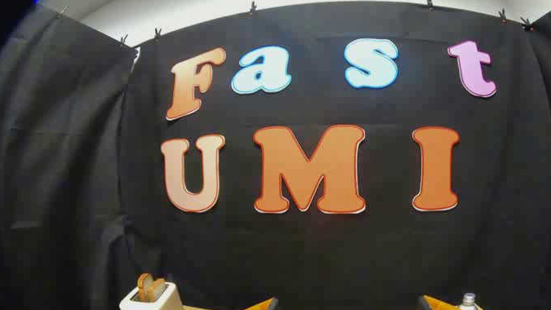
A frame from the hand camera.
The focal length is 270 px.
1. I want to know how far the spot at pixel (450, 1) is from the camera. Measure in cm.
84.9
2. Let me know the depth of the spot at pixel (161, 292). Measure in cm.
57.3
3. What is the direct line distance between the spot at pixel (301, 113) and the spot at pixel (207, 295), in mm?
819
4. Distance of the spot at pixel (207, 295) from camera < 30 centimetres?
Nope
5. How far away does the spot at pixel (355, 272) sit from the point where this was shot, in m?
0.712
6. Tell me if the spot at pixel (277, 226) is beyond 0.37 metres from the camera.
Yep
